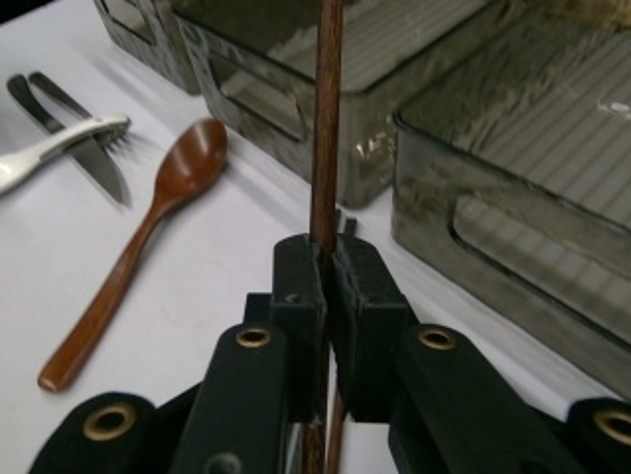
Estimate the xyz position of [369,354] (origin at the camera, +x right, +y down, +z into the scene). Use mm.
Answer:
(9, 20, 74)

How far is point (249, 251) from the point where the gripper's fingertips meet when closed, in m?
0.121

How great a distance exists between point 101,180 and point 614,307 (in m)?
0.287

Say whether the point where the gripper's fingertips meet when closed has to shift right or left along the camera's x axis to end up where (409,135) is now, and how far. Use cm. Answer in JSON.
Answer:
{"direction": "right", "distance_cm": 3.7}

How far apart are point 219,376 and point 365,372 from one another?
27 millimetres

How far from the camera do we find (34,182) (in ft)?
0.935

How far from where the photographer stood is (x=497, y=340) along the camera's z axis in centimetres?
18.6

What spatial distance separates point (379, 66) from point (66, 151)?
23.8 centimetres

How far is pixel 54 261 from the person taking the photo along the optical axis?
0.239 m

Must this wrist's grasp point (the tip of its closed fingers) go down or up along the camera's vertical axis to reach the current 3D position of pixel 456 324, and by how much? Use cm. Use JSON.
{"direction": "down", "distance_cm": 3.2}

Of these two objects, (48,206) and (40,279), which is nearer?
(40,279)

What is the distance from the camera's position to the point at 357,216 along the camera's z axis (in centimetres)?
23.6

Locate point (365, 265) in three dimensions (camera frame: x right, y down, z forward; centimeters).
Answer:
(1.0, 0.6, 8.7)

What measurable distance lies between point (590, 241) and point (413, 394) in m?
0.105

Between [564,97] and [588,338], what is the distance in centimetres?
17.7

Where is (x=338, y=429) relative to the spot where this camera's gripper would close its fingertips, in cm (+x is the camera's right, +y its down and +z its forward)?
(1.0, 6.8, 5.5)

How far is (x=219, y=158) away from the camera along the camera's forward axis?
0.259 metres

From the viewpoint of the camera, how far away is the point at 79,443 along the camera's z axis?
4.9cm

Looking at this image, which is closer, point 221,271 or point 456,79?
point 456,79

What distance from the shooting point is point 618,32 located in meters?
0.316

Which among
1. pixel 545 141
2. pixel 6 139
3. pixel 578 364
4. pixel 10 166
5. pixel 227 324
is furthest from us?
pixel 6 139

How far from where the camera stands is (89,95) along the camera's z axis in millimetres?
345

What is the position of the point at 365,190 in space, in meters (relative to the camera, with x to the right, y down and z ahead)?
(0.026, -0.025, 0.232)

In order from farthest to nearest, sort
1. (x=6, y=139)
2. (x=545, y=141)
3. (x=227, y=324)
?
(x=6, y=139), (x=545, y=141), (x=227, y=324)

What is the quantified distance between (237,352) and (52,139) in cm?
30.1

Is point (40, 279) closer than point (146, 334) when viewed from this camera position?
No

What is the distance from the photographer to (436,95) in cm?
18.5
